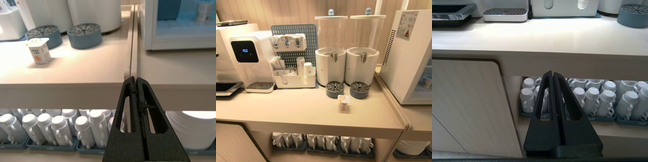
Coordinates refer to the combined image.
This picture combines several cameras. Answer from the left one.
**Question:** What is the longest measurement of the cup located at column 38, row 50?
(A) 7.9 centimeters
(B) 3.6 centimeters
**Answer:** (A)

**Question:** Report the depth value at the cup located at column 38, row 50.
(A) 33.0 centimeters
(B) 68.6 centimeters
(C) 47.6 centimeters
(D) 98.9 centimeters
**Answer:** (C)

